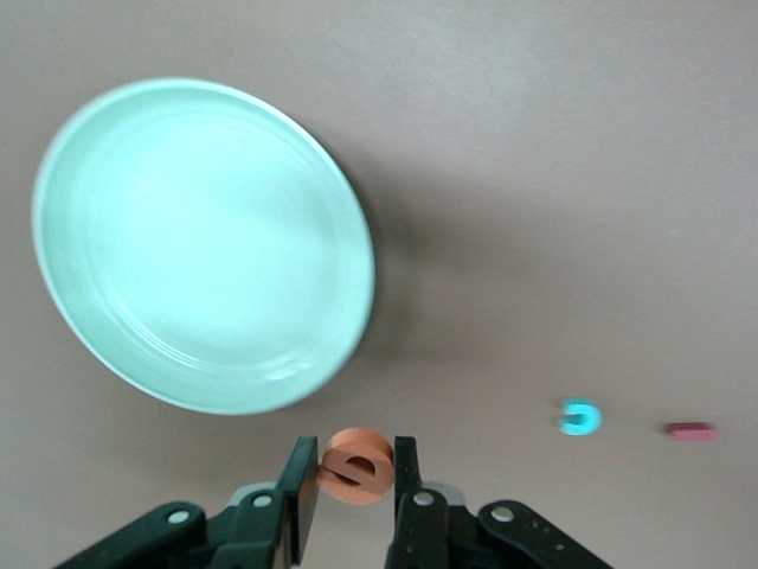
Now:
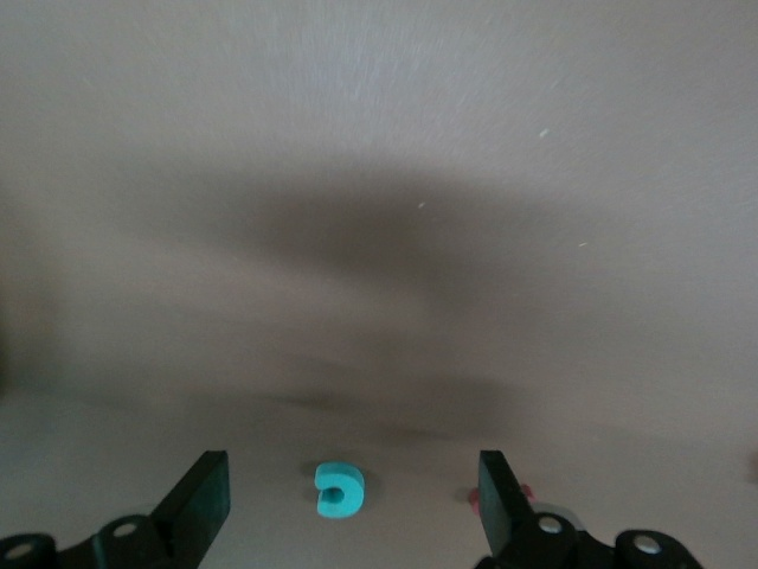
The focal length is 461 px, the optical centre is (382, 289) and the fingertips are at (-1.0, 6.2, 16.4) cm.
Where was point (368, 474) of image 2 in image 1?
[600, 407]
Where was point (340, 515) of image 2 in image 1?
[579, 433]
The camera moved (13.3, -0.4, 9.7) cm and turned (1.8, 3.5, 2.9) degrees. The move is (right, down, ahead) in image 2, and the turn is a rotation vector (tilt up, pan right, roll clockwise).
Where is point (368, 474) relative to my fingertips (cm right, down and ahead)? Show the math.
Same point in image 1: (600, 407)
Lens distortion: small
Corrected for the turn = (600, 407) rotated by (-1.8, -3.5, -2.9) degrees = (574, 409)
Disparity in x = 574 - 368 = 206 px
Pixels from centre = 574 - 382 = 192 px
Depth = (focal length * move right - pixels from centre * move ahead) / disparity = (461 * 13.3 - 192 * 9.7) / 206 = (6131.3 - 1862.4) / 206 = 4268.9 / 206 = 20.7 cm
Right of the camera = (x - centre x) * depth / focal length = (368 - 382) * 20.7 / 461 = -0.6 cm
Down from the camera = (y - centre y) * depth / focal length = (474 - 289) * 20.7 / 461 = 8.3 cm
From the fingertips = (right, down, depth) - fingertips = (-0.6, 8.3, 20.7) - (-1.0, 6.2, 16.4) = (0.4, 2.1, 4.3) cm
Between the fingers? no
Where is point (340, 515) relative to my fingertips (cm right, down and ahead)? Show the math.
Same point in image 1: (579, 433)
Lens distortion: small
Corrected for the turn = (579, 433) rotated by (-1.8, -3.5, -2.9) degrees = (555, 436)
Disparity in x = 555 - 340 = 215 px
Pixels from centre = 555 - 382 = 173 px
Depth = (focal length * move right - pixels from centre * move ahead) / disparity = (461 * 13.3 - 173 * 9.7) / 215 = (6131.3 - 1678.1) / 215 = 4453.2 / 215 = 20.7 cm
Right of the camera = (x - centre x) * depth / focal length = (340 - 382) * 20.7 / 461 = -1.9 cm
Down from the camera = (y - centre y) * depth / focal length = (515 - 289) * 20.7 / 461 = 10.1 cm
From the fingertips = (right, down, depth) - fingertips = (-1.9, 10.1, 20.7) - (-1.0, 6.2, 16.4) = (-0.9, 3.9, 4.3) cm
Between the fingers? no
